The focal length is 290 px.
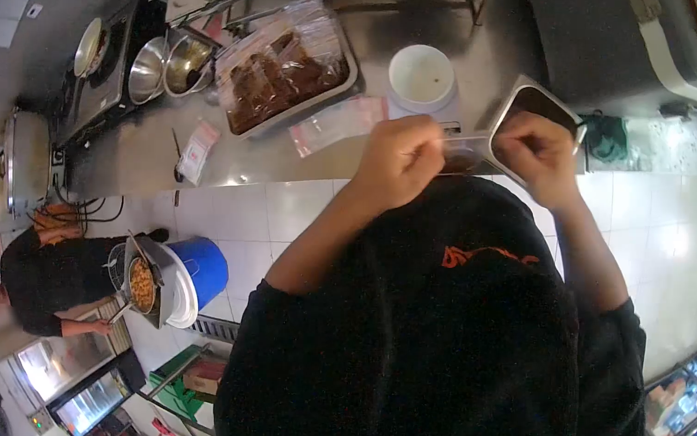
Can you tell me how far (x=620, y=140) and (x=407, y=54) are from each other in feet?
1.538

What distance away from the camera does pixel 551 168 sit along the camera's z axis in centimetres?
23.1

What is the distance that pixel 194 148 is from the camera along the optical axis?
0.612 m

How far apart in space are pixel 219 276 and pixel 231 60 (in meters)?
1.582

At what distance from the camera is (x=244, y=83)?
1.739 feet

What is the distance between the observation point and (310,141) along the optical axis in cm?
56.5

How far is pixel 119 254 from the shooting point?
1.274m

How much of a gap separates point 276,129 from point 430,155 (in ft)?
1.316

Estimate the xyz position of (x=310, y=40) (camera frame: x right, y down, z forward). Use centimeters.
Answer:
(-8.2, -34.4, 47.5)

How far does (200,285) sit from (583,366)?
208.7 cm

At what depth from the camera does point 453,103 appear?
47.8 centimetres

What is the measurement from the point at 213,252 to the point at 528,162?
1.809 m

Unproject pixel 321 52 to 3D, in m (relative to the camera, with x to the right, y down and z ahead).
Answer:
(-0.058, -0.311, 0.473)

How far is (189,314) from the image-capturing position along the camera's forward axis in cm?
135.1

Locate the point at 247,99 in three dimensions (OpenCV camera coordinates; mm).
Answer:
(-218, -245, 537)

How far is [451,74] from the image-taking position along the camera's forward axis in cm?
41.7

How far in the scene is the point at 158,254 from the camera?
4.173 feet
